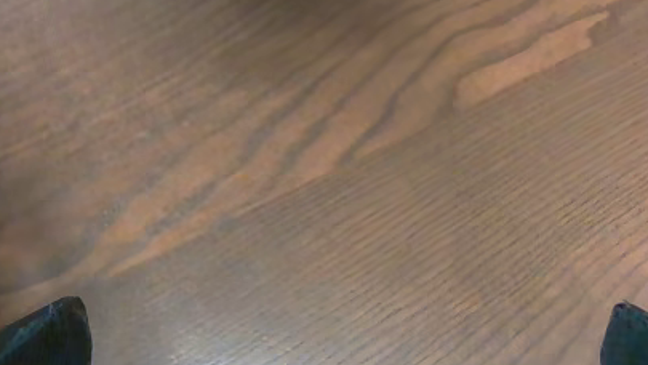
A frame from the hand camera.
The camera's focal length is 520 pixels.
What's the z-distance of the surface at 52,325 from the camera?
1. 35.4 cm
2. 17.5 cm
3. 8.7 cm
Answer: 3. 8.7 cm
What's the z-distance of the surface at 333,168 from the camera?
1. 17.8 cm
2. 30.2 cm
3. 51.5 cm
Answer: 2. 30.2 cm
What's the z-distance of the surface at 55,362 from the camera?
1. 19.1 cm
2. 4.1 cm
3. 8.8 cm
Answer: 3. 8.8 cm
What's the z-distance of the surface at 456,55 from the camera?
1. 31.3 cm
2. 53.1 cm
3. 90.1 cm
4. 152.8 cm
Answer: 1. 31.3 cm
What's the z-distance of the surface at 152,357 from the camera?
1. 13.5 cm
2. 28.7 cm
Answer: 2. 28.7 cm
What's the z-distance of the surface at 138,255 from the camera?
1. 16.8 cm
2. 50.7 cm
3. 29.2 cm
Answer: 3. 29.2 cm
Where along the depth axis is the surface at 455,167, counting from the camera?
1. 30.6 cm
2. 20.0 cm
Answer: 1. 30.6 cm
